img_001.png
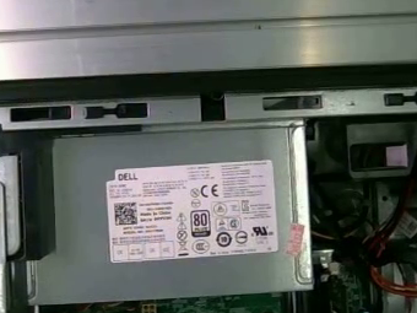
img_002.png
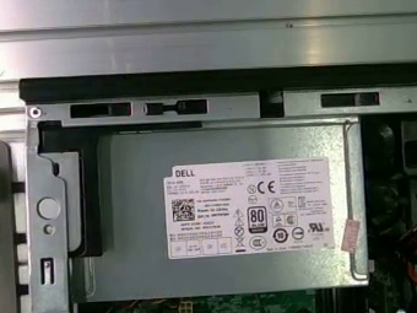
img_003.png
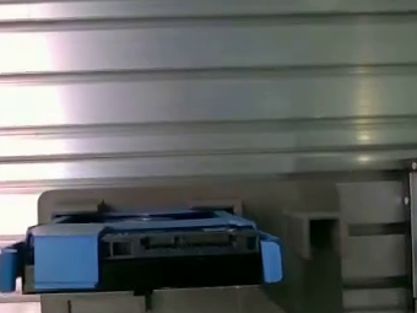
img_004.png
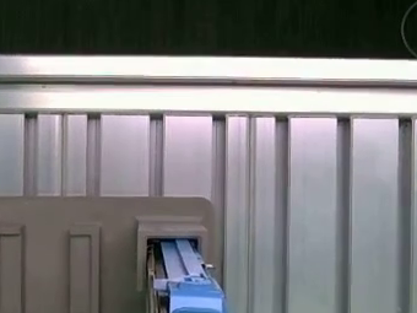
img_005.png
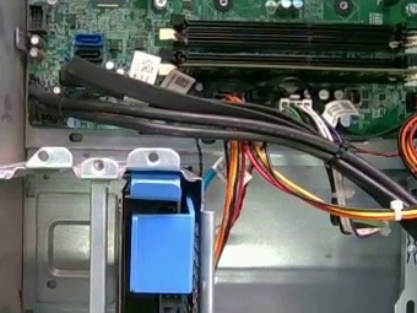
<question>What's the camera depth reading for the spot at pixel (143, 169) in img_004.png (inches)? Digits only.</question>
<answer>12.0</answer>
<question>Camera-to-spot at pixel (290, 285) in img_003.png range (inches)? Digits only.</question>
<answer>14.3</answer>
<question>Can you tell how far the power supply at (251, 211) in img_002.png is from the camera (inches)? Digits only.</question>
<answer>9.0</answer>
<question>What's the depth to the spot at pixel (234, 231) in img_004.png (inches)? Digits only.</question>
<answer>12.3</answer>
